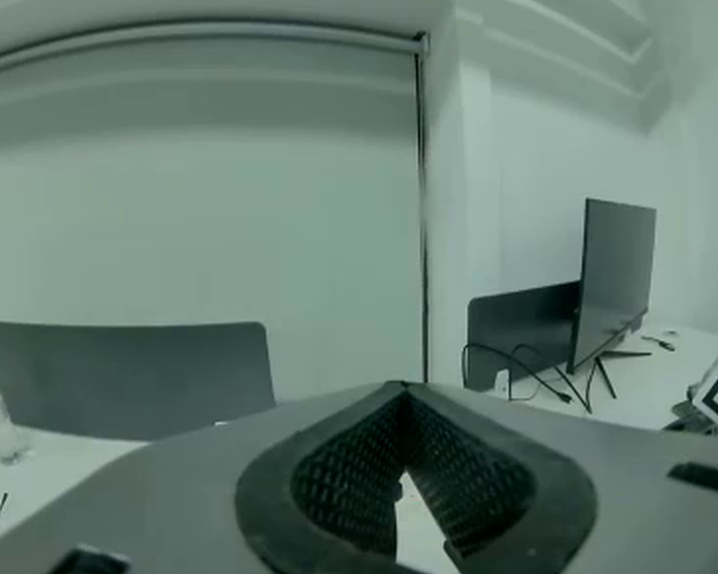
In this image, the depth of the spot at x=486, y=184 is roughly 25.7 in.
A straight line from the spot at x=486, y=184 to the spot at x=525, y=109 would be 11.8 in long.
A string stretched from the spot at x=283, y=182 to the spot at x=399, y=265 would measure 15.9 in.
